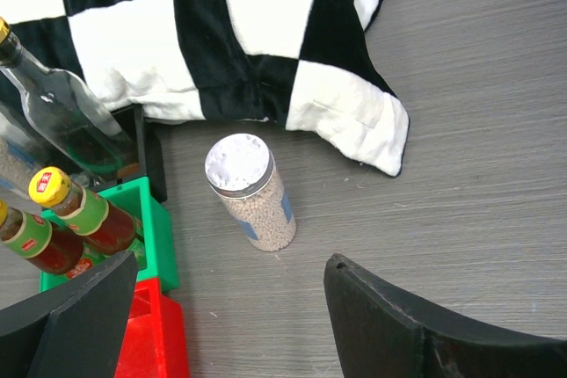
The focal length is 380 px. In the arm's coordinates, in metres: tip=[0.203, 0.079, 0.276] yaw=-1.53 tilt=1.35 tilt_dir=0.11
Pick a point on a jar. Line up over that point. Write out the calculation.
Jar: at (243, 175)
Going straight down, the gripper lands at: (307, 348)
Gap right in the picture ≈ -0.024 m
Gap up in the picture ≈ 0.116 m
Picture right, in the arm's axes = (cos(yaw), sin(yaw)) = (cos(-1.53), sin(-1.53)) = (0.041, -0.999)
Picture up, in the arm's axes = (-sin(yaw), cos(yaw)) = (0.999, 0.041)
Move = gap right × picture right + gap up × picture up = -0.024 × (0.041, -0.999) + 0.116 × (0.999, 0.041) = (0.115, 0.029) m
New position = tip + move = (0.203, 0.079) + (0.115, 0.029) = (0.318, 0.108) m
Length of the move = √(0.115² + 0.029²) = 0.119 m
Lined up already (within 0.02 m)? 0.119 ≥ 0.02, so no
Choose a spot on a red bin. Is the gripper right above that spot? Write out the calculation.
Red bin: at (141, 353)
Going straight down, the gripper lands at: (307, 348)
Gap right in the picture ≈ -0.183 m
Gap up in the picture ≈ 0.000 m
Picture right, in the arm's axes = (cos(yaw), sin(yaw)) = (cos(-1.53), sin(-1.53)) = (0.041, -0.999)
Picture up, in the arm's axes = (-sin(yaw), cos(yaw)) = (0.999, 0.041)
Move = gap right × picture right + gap up × picture up = -0.183 × (0.041, -0.999) + 0.000 × (0.999, 0.041) = (-0.008, 0.183) m
New position = tip + move = (0.203, 0.079) + (-0.008, 0.183) = (0.195, 0.262) m
Length of the move = √((-0.008)² + 0.183²) = 0.183 m
Lined up (within 0.02 m)? 0.183 ≥ 0.02, so no
